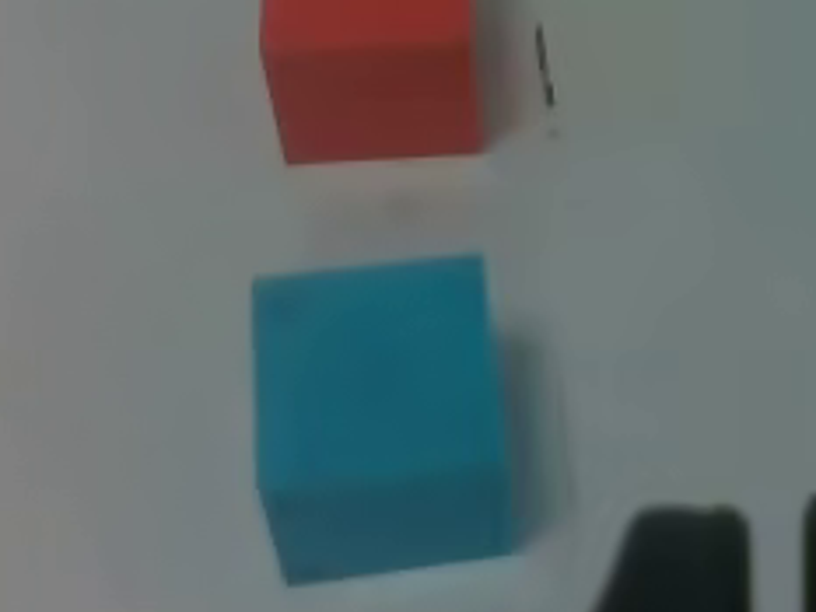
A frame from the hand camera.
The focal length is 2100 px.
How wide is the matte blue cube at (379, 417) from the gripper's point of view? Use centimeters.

4.0 cm

